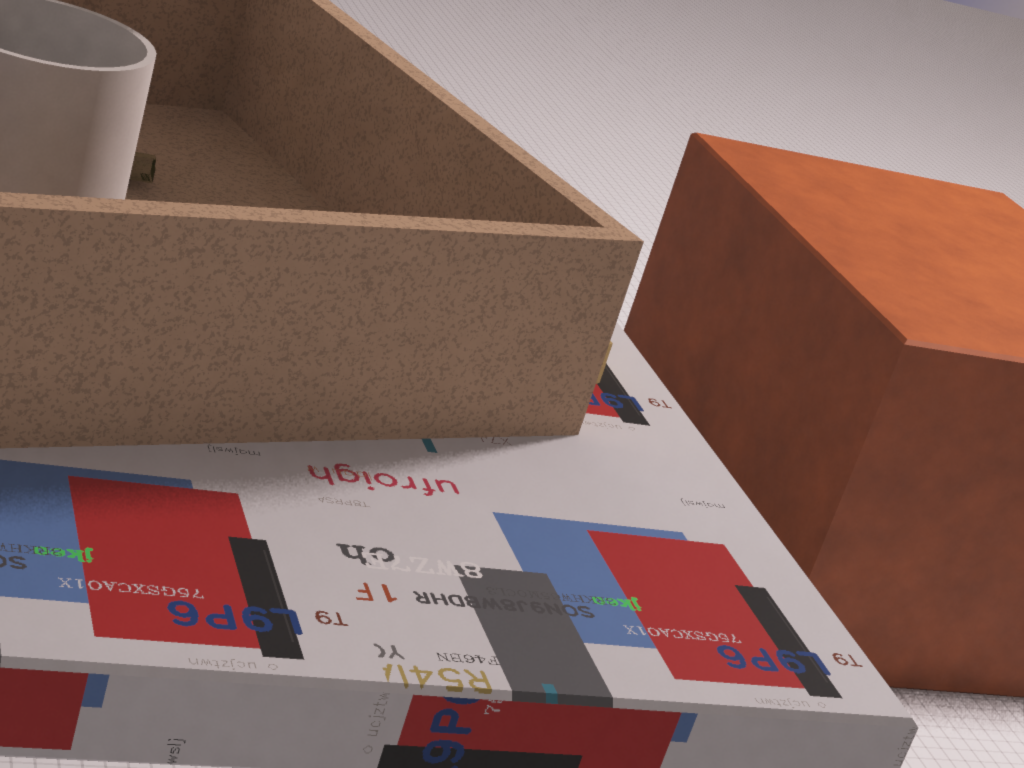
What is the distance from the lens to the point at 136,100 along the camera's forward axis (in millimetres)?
624

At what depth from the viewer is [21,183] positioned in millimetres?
609

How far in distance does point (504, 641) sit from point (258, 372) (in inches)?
4.63

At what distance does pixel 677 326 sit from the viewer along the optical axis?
2.127 metres

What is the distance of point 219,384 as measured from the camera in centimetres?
56.9

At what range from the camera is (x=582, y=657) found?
0.529 metres

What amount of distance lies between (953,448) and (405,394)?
4.122 feet

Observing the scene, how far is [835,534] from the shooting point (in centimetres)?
179.0

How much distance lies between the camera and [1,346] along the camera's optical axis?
524mm

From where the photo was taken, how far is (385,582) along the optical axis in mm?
534

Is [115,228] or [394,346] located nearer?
[115,228]

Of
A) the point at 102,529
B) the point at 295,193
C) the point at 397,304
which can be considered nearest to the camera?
the point at 102,529

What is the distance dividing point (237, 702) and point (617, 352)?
30.2 centimetres

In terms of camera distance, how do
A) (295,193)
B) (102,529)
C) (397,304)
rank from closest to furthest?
(102,529) → (397,304) → (295,193)

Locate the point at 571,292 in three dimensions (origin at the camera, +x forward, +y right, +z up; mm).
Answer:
(626, 20, 30)

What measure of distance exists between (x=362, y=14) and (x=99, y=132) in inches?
126.00

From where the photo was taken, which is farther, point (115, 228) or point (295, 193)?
point (295, 193)

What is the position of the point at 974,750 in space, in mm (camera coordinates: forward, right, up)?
(1848, 453, -359)

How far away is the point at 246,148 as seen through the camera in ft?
2.702

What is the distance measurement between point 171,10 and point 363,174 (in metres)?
0.134

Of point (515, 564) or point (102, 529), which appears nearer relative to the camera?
point (102, 529)

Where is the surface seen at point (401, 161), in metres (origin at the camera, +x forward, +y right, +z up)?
(0.737, -0.043, 0.087)

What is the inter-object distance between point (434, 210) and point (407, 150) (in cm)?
3.1
